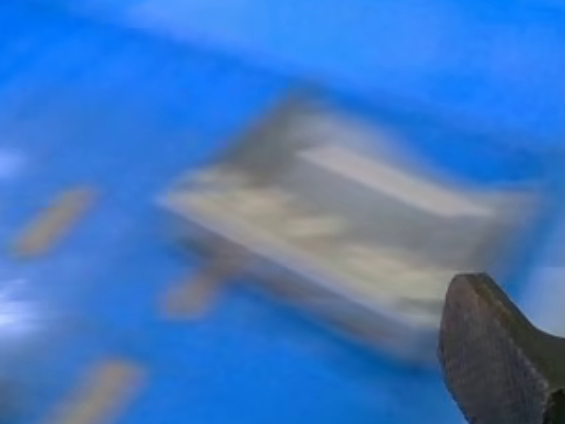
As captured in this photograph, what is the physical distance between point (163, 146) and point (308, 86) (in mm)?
82

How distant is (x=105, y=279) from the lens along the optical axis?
33.2 cm

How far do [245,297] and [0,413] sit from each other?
106 millimetres

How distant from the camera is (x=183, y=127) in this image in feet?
1.33

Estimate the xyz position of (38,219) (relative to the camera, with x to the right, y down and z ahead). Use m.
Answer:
(-0.111, 0.003, 0.357)

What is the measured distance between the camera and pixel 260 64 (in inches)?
17.39

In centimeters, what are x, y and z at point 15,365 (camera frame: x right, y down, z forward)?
(-10.3, 5.9, 29.8)

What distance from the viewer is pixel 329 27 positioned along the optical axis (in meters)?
0.41

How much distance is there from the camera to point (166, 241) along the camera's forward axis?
1.145 ft

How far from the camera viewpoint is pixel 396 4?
388 millimetres

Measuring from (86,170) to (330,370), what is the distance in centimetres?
15.6

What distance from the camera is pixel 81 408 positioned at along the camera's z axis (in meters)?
0.29

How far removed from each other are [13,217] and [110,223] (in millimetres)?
46

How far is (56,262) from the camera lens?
338 millimetres

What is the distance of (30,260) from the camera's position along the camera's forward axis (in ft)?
1.11

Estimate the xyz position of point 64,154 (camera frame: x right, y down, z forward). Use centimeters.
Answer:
(-10.8, -2.9, 39.0)
